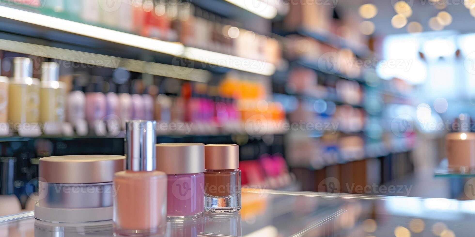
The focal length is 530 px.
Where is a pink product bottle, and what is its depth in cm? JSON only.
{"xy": [182, 178], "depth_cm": 42.7}
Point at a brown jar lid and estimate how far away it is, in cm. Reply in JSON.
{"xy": [81, 168], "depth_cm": 41.6}
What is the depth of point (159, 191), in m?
0.383
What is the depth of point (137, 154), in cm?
38.0
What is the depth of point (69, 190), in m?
0.414
